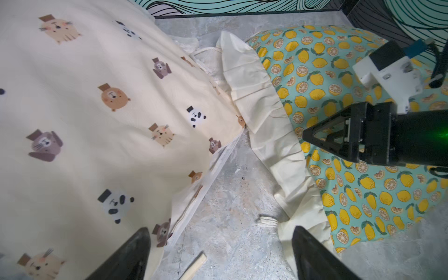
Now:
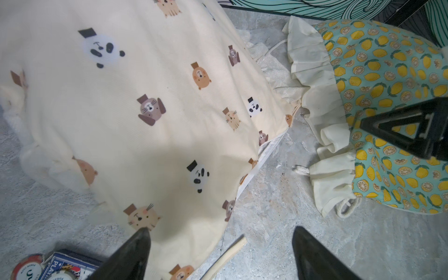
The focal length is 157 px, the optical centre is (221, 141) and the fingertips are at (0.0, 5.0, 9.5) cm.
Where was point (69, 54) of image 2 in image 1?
out of view
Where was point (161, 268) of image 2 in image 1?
out of view
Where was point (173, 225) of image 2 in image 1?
[84, 266]
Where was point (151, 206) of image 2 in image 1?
[50, 251]
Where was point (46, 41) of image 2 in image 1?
out of view
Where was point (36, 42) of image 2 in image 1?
out of view
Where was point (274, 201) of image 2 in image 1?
[235, 209]
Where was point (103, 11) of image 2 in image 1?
out of view
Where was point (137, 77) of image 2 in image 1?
[24, 113]
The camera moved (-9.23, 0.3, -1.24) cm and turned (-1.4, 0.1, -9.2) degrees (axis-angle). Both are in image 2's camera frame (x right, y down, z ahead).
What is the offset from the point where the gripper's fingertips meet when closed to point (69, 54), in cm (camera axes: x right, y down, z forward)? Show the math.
Match in image 1: out of view, so can't triangulate
Depth ≈ 13.0 cm
Right of the camera ≈ -12.7 cm
Down from the camera ≈ -6.8 cm
Offset = (right, down, depth) − fingertips = (-12.7, -6.8, 13.0) − (0.0, 5.0, 9.5) = (-12.7, -11.8, 3.5) cm
Is that point where the fingertips would close? no
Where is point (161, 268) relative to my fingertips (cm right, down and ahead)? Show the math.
Match in image 1: out of view, so can't triangulate
Depth ≈ 15.7 cm
Right of the camera ≈ -6.1 cm
Down from the camera ≈ 12.0 cm
Offset = (right, down, depth) − fingertips = (-6.1, 12.0, 15.7) − (0.0, 5.0, 9.5) = (-6.1, 7.0, 6.2) cm
Is that point where the fingertips would close? no
